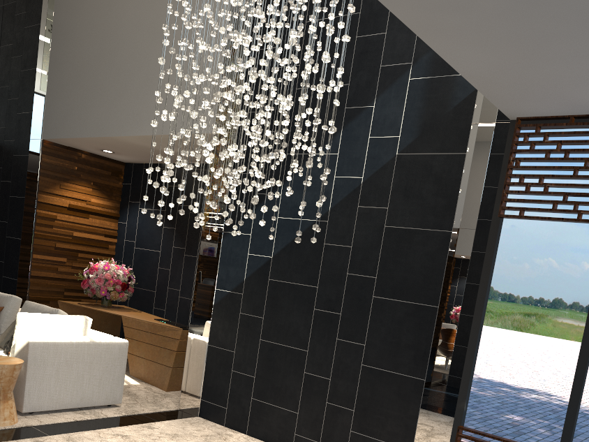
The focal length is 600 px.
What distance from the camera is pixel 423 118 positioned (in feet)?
15.8

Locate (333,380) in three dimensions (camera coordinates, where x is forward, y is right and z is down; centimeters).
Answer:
(490, 33, 132)

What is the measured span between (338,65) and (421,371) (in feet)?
8.62

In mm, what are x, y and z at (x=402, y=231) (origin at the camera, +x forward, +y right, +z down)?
(4755, 834, 87)

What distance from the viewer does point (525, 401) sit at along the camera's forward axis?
155 inches

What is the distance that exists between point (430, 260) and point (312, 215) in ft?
3.89

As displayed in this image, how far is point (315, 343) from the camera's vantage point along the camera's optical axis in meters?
5.07

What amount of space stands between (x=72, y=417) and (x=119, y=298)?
2.98m

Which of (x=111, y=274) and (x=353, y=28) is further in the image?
(x=111, y=274)

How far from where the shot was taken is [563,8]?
9.03ft

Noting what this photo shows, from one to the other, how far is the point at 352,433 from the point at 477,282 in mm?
1575

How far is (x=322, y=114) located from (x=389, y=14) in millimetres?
898

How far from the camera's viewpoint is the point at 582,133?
13.1 feet

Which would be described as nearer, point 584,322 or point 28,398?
point 584,322

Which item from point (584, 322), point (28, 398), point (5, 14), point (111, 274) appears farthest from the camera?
point (5, 14)

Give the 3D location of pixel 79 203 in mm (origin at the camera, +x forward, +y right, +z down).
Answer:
(8620, -3010, -230)

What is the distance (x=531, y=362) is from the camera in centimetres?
397

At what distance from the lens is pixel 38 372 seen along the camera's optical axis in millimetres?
5021

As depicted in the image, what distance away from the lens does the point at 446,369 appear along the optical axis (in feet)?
14.2

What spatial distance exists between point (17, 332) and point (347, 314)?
2.91 m

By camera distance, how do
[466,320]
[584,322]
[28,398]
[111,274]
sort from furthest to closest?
[111,274] > [28,398] > [466,320] > [584,322]

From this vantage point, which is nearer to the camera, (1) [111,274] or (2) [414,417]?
(2) [414,417]

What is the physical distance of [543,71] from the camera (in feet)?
11.3
